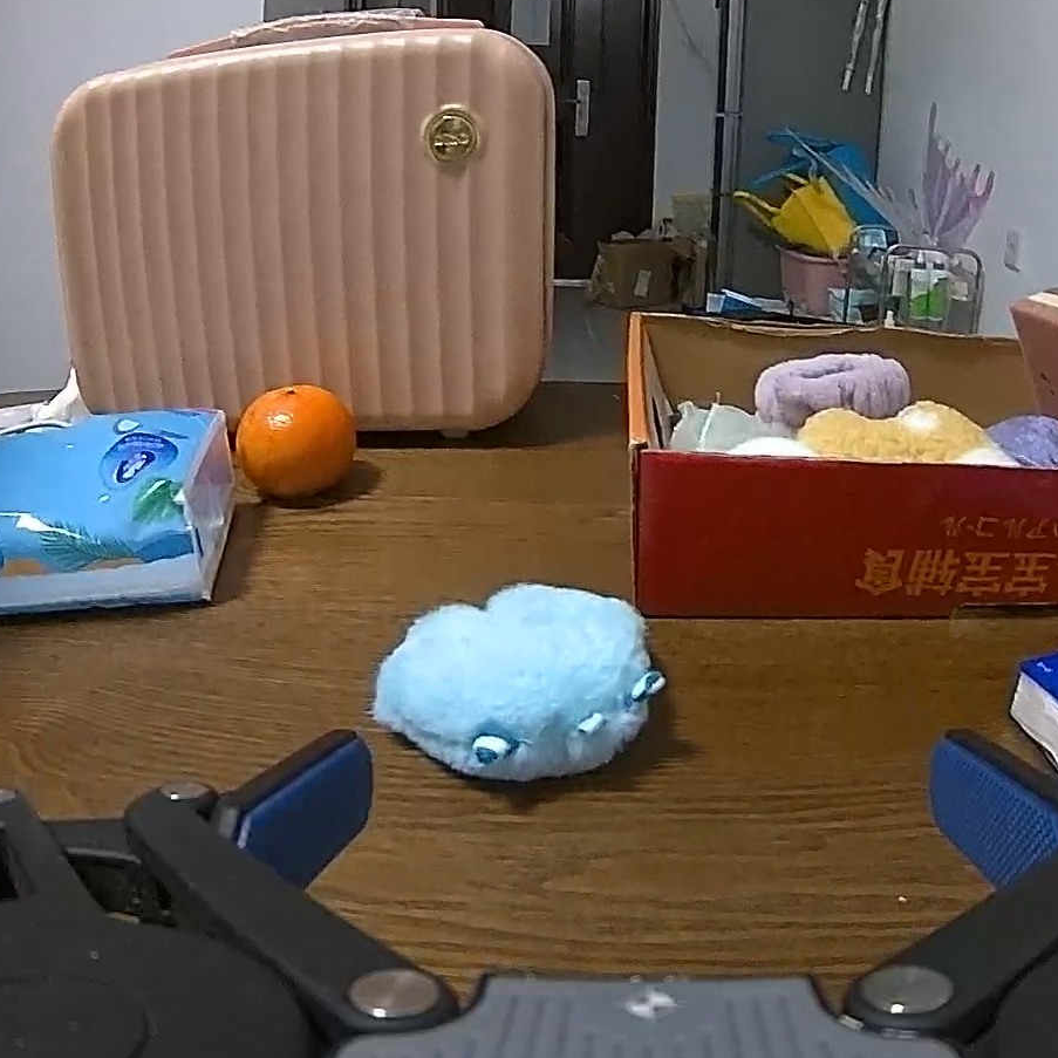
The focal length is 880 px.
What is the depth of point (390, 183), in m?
0.424
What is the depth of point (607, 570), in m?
0.377
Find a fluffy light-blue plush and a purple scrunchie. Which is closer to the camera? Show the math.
Fluffy light-blue plush: at (519, 686), depth ≈ 24.3 cm
Purple scrunchie: at (832, 384), depth ≈ 46.2 cm
Compare the depths: 24.3 < 46.2
Answer: fluffy light-blue plush
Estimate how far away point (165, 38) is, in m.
2.098
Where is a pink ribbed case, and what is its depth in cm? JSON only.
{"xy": [308, 232], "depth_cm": 43.2}
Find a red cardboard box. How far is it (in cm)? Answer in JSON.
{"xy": [964, 543], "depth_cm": 32.8}
